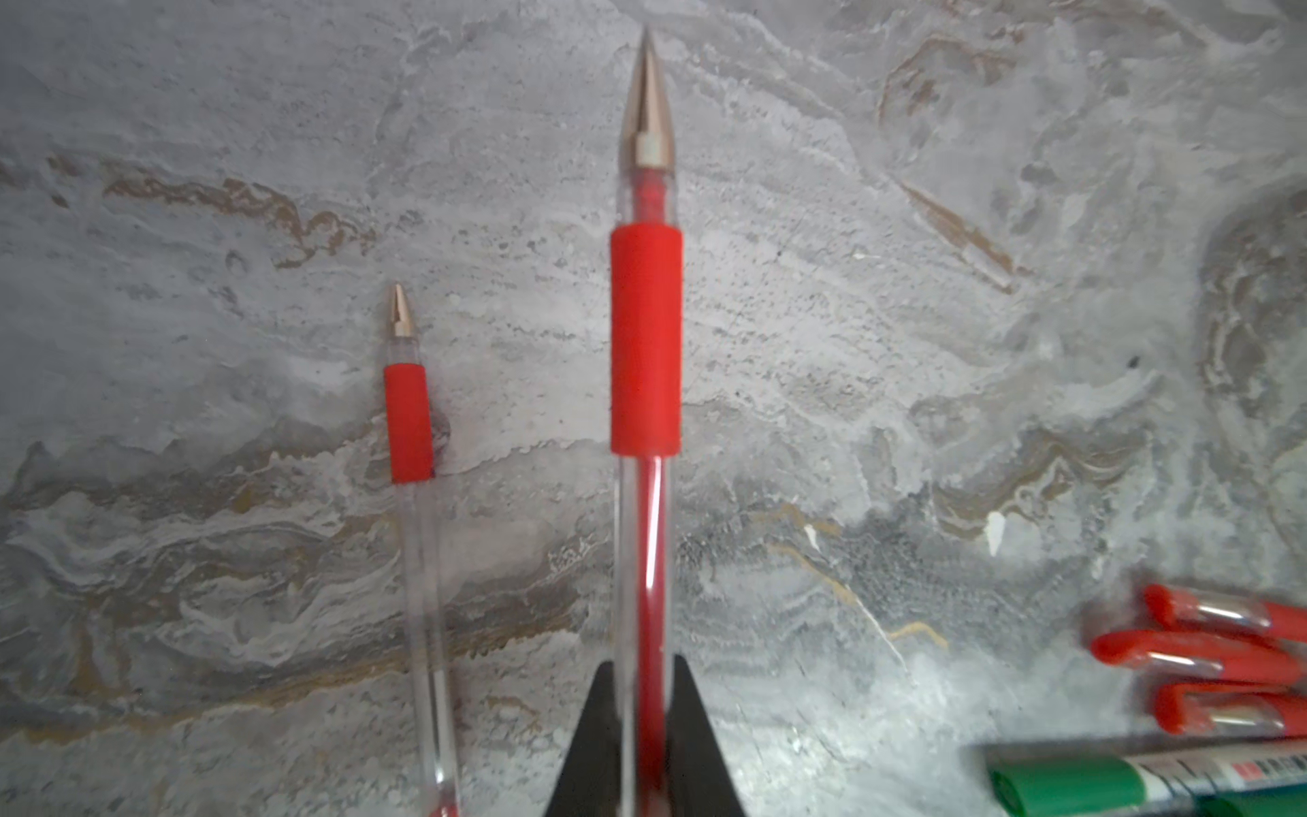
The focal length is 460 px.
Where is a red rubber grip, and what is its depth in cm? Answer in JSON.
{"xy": [406, 376], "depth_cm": 12.1}
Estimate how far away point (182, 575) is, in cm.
11.5
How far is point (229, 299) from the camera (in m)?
0.12
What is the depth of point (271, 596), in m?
0.12
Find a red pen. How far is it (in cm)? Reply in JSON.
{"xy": [1178, 605], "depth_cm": 14.0}
